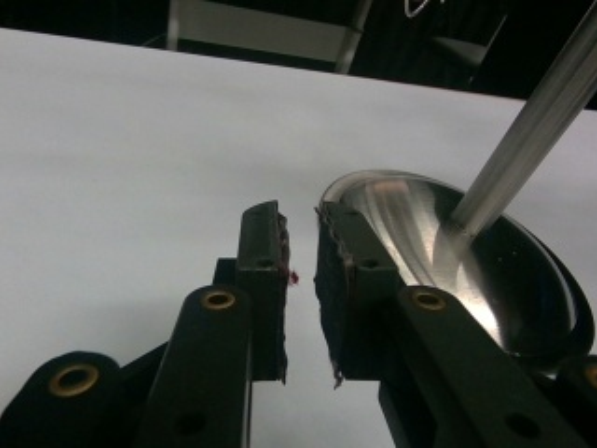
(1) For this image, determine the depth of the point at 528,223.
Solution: ~283 mm.
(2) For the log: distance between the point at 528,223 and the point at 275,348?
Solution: ~258 mm.
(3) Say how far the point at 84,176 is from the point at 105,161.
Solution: ~17 mm.
